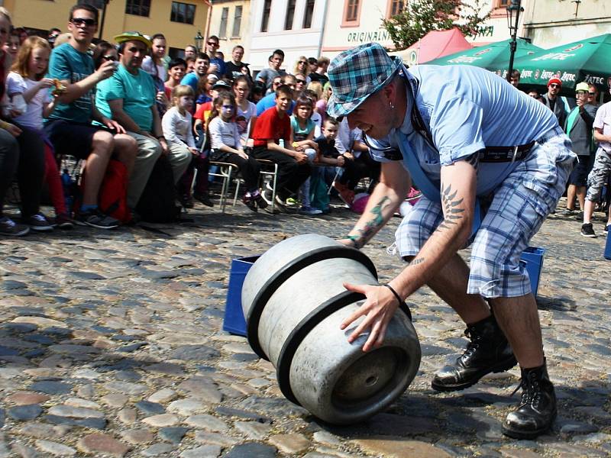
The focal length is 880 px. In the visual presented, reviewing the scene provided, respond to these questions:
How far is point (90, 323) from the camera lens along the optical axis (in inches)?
185

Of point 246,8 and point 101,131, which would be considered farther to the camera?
point 246,8

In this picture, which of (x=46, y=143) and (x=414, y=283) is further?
(x=46, y=143)

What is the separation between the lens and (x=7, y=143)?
23.5 ft

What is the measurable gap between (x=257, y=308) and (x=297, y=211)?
7765 mm

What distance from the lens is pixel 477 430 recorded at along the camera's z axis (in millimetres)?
3566

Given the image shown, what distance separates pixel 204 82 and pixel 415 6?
58.1ft

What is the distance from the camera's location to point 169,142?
954 centimetres

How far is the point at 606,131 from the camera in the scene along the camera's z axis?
1136cm

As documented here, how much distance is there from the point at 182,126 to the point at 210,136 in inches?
36.2

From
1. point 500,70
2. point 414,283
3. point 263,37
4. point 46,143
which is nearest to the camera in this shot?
point 414,283

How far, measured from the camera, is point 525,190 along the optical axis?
354cm

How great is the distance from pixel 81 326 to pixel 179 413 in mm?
1359

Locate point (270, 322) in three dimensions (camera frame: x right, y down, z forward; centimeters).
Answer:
(-13, 35, 332)

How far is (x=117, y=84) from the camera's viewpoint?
8.77 m

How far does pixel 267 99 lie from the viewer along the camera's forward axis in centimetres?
1227

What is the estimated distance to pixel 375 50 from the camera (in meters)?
3.31

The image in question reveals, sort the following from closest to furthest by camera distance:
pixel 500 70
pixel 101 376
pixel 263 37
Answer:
pixel 101 376 < pixel 500 70 < pixel 263 37

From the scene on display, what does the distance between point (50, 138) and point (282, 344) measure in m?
5.67

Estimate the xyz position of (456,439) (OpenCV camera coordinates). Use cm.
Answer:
(59, 83, 345)

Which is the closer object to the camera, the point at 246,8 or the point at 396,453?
the point at 396,453

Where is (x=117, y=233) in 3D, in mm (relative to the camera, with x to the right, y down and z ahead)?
(-1681, 38, 7844)

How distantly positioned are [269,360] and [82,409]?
0.75m
